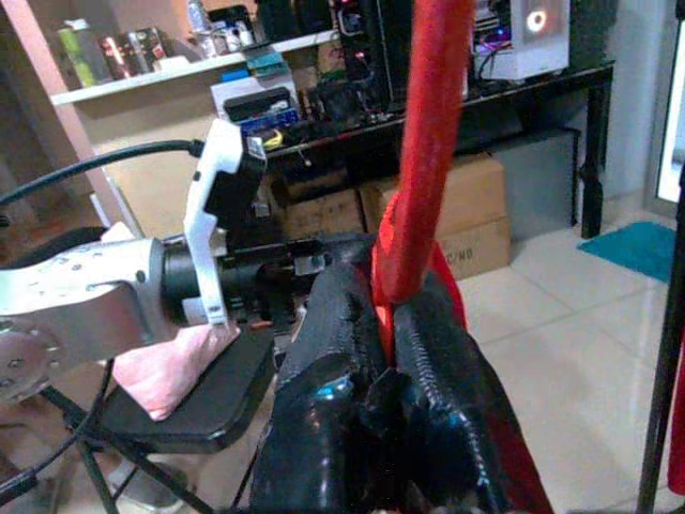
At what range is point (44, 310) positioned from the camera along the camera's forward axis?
0.223 metres

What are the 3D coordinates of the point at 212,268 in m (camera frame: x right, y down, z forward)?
(-0.072, 0.011, 0.240)

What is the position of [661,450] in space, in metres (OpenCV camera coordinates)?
(0.514, 0.323, 0.688)

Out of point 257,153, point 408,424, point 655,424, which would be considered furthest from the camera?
point 655,424

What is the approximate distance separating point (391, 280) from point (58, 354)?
239 millimetres

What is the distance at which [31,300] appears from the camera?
0.741 ft

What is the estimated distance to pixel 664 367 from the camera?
62.2 cm

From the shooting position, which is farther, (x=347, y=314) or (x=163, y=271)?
(x=163, y=271)

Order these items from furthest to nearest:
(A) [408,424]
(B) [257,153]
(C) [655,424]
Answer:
(C) [655,424] → (B) [257,153] → (A) [408,424]

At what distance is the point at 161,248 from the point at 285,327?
8.7 cm

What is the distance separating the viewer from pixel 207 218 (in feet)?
0.729

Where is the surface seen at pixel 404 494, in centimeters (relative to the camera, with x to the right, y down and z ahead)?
(0.9, 3.6, 6.2)

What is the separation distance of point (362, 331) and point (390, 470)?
0.78 inches

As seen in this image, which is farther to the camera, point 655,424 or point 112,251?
point 655,424

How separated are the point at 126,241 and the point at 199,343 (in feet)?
2.294

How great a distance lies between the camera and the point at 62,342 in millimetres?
234

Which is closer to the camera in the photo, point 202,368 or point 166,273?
point 166,273

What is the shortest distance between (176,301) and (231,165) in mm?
96

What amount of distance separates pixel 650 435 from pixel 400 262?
83.9cm

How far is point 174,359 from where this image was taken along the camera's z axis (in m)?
0.866

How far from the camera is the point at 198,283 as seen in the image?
242mm

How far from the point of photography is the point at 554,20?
1232 millimetres

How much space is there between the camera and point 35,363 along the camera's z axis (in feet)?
0.756
